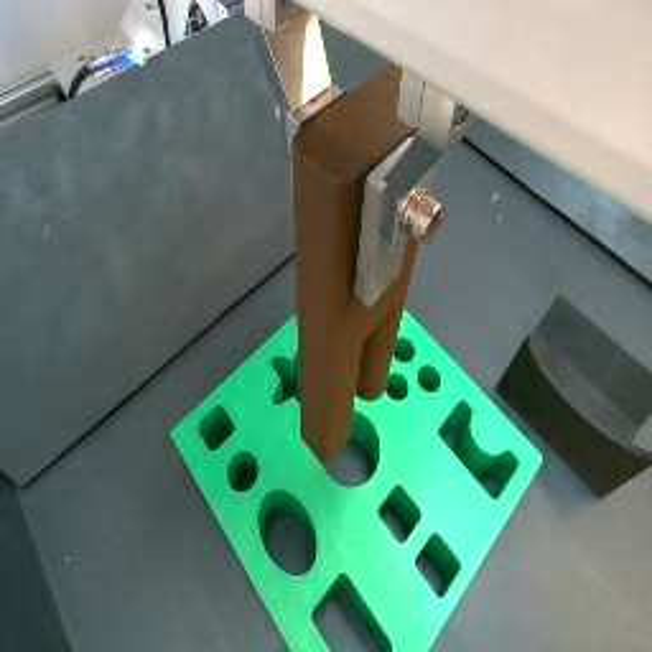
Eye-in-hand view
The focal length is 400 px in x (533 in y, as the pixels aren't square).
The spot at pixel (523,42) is 13 inches above the work surface.
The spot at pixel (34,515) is 0 inches above the work surface.
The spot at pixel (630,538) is 0 inches above the work surface.
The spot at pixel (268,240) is 1 inch above the work surface.
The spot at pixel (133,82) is 6 inches above the work surface.
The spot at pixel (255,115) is 4 inches above the work surface.
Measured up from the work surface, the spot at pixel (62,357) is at 2 inches.
